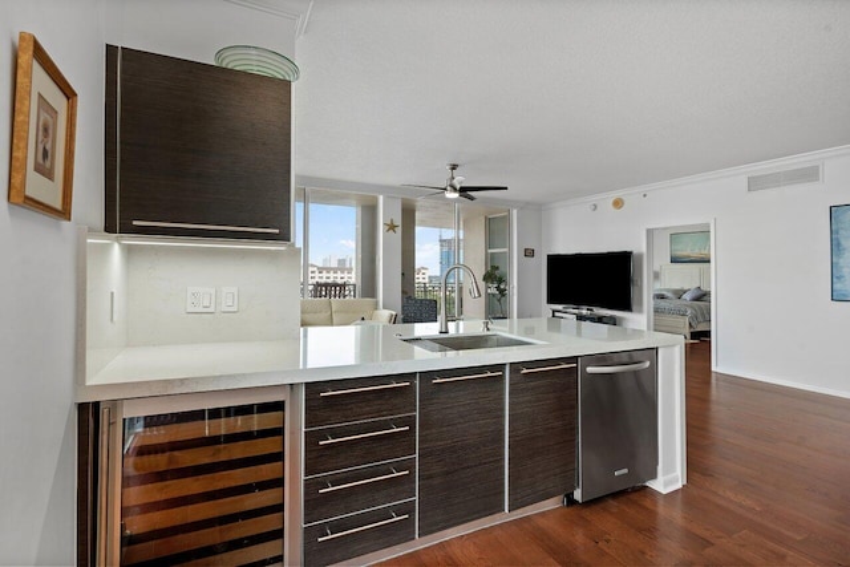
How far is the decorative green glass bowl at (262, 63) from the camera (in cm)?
179.7
